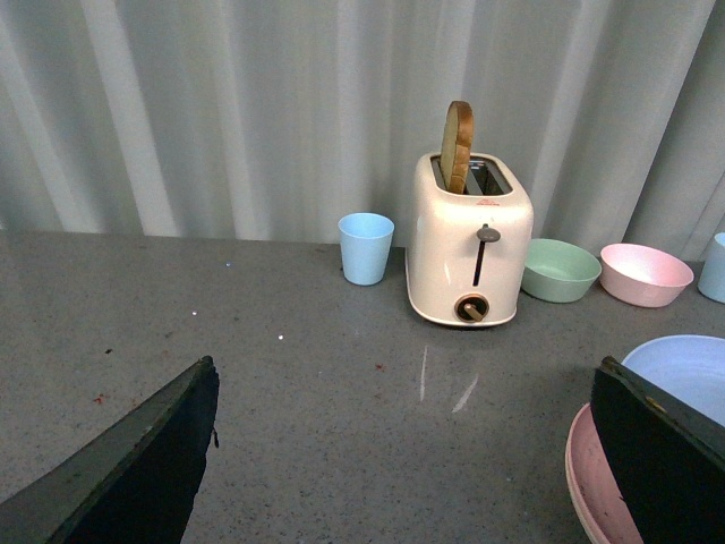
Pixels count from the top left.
You point straight at the pink plate at (610, 527) after moving 17.8 centimetres to the right and 26.2 centimetres down.
To be level with the pink plate at (610, 527), the gripper must still advance 12.1 centimetres.
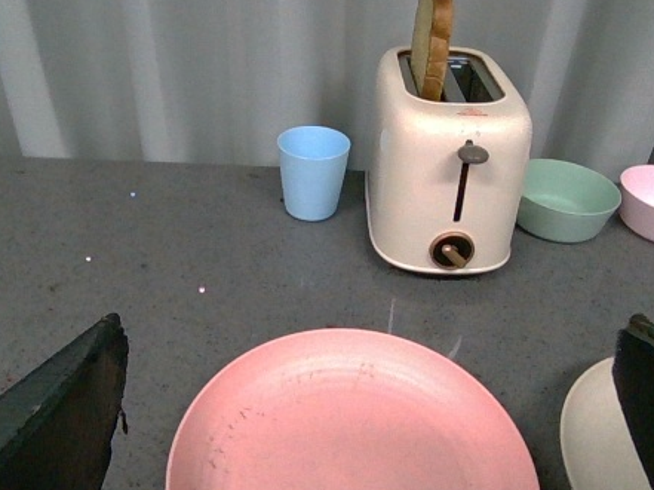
To be level with the pink plate at (337, 444), the gripper must still advance 19.2 centimetres.
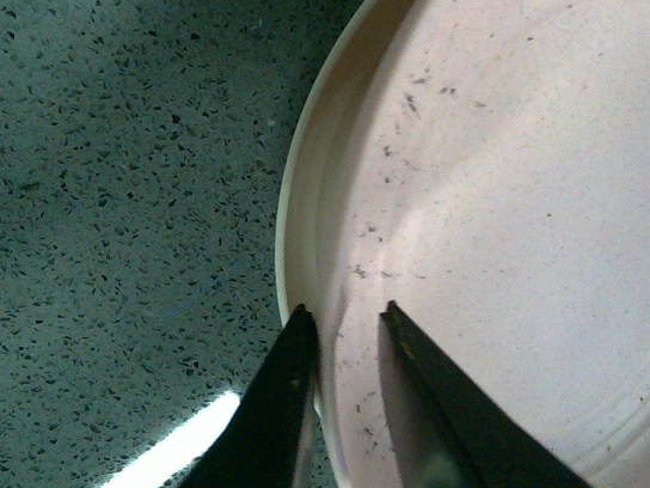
To be level with the cream plate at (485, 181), the gripper must still advance 3.8 centimetres.
